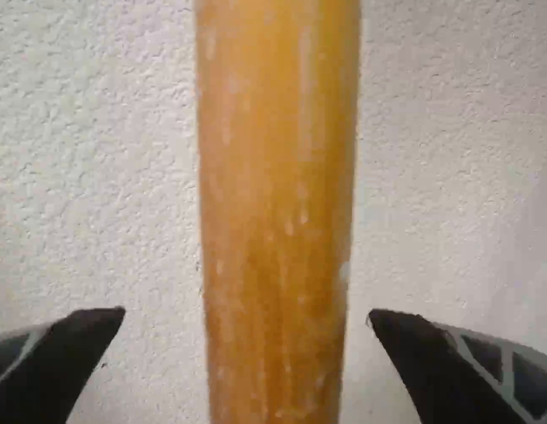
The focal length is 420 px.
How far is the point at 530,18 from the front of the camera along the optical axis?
7.89 inches

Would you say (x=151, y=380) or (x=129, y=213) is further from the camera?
(x=151, y=380)

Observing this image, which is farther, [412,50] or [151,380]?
[151,380]

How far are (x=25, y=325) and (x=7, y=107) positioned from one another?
0.12m

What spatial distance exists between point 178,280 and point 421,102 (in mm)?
156

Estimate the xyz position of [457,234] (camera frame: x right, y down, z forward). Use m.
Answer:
(0.114, 0.014, 0.255)

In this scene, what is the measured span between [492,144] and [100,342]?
0.736 feet

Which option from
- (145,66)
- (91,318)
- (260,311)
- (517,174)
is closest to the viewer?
(260,311)

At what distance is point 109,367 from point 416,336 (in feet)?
0.66

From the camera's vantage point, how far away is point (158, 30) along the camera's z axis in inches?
6.32

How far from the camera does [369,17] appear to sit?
180 mm

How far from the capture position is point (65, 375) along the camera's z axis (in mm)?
86

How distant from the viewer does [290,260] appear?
0.182 feet

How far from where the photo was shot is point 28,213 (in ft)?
0.59

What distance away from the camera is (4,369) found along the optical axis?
7.1 cm

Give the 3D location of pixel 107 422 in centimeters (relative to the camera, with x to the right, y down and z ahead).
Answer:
(-10.9, 14.0, 25.6)

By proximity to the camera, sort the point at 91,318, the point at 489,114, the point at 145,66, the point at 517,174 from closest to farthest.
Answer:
the point at 91,318
the point at 145,66
the point at 489,114
the point at 517,174

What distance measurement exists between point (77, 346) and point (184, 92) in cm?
11.9

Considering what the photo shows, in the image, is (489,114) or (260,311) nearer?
(260,311)

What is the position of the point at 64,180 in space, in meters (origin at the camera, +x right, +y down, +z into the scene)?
(-0.094, -0.014, 0.178)

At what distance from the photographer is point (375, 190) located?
22.4 cm

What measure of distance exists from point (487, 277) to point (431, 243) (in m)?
0.06

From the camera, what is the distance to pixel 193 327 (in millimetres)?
236
